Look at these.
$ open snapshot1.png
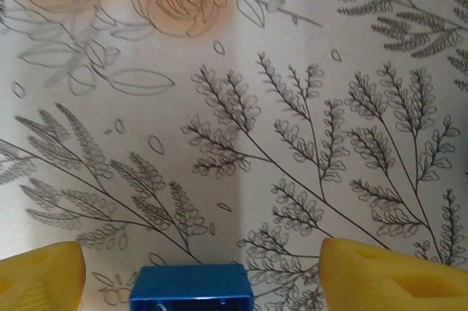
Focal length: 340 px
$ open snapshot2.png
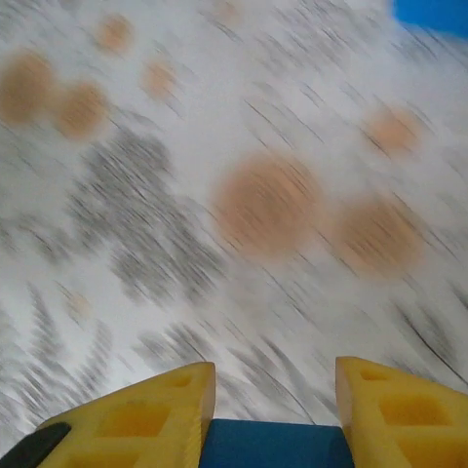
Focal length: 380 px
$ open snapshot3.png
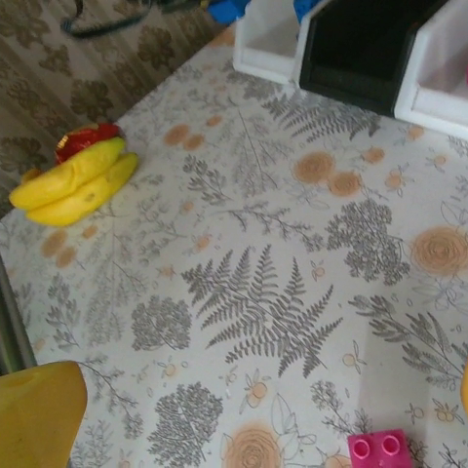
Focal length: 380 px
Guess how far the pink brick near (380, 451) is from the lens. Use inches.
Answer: approx. 8.1 in
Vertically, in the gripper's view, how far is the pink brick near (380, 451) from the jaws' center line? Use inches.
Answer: 4.8 in down
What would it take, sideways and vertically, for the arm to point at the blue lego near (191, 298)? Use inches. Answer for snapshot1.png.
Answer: 0.1 in left; 0.1 in down
